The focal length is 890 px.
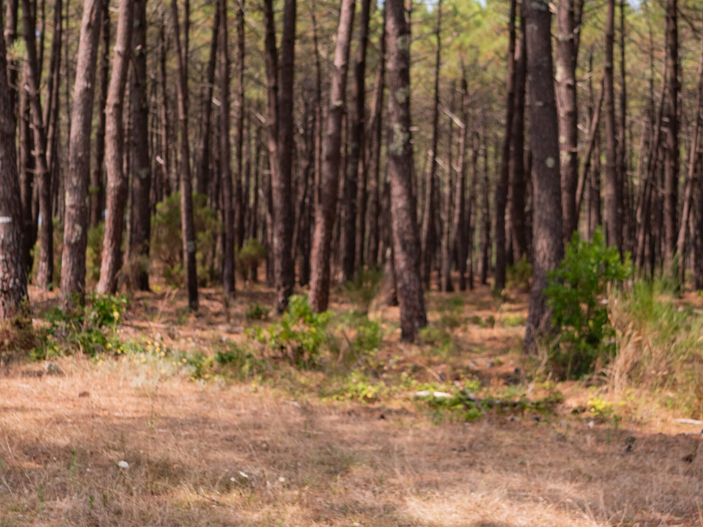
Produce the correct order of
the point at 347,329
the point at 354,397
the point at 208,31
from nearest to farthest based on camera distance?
1. the point at 354,397
2. the point at 347,329
3. the point at 208,31

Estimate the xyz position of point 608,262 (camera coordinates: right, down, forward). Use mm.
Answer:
(2572, -6, 8749)

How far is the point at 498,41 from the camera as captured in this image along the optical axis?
1026 inches

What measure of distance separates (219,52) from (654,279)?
19726 mm

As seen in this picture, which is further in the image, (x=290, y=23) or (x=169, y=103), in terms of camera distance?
(x=169, y=103)

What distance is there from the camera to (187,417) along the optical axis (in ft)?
23.2

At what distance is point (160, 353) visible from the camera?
9128 millimetres

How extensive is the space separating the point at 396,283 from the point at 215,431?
6.93m

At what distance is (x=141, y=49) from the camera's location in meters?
17.6

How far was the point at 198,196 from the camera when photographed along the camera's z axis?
19.2 metres

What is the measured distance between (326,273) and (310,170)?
53.2ft

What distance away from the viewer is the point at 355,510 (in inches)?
205

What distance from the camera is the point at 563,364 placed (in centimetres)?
888

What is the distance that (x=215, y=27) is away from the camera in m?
19.2

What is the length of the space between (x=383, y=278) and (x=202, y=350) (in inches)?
281

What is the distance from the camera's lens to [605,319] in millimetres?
8691

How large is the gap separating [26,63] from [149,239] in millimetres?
4033

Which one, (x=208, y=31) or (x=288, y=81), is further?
(x=208, y=31)

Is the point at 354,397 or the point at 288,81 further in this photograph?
the point at 288,81

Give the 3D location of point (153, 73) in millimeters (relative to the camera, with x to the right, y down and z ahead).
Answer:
(-6491, -6292, 30030)

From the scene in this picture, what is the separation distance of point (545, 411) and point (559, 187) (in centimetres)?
297

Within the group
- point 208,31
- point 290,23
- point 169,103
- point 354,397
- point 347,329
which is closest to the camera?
point 354,397

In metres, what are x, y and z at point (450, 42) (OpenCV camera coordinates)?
(3.08, -6.84, 27.34)
